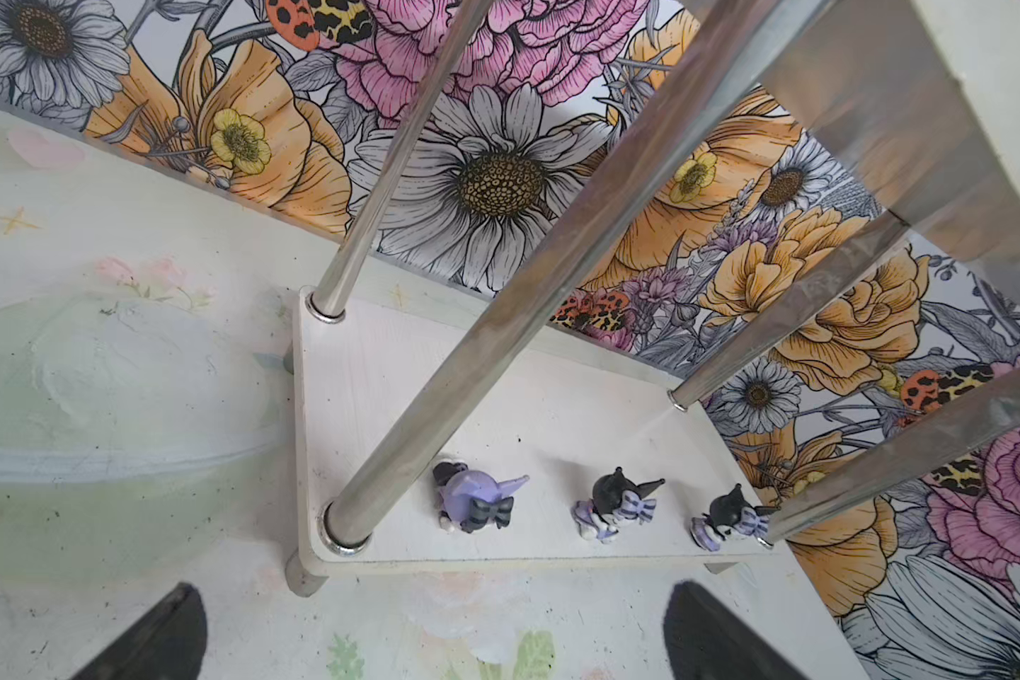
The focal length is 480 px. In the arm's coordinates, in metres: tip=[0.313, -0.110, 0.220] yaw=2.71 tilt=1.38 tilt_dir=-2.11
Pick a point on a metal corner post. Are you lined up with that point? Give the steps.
Metal corner post: pixel (350, 254)
Going straight down, the gripper lands: below the image
Gap right in the image: about -0.018 m
Gap up in the image: about 0.243 m
Image right, in the arm's axes = (cos(yaw), sin(yaw)) = (cos(2.71), sin(2.71)) = (-0.908, 0.418)
Image up, in the arm's axes = (-sin(yaw), cos(yaw)) = (-0.418, -0.908)
Move = gap right * image right + gap up * image up = -0.018 * (-0.908, 0.418) + 0.243 * (-0.418, -0.908) = (-0.085, -0.228) m
Goal = tip + move = (0.313, -0.110) + (-0.085, -0.228) = (0.228, -0.338) m
Length of the move = sqrt((-0.085)^2 + (-0.228)^2) = 0.243 m
Lined up (within 0.02 m)? 0.243 >= 0.02, so no
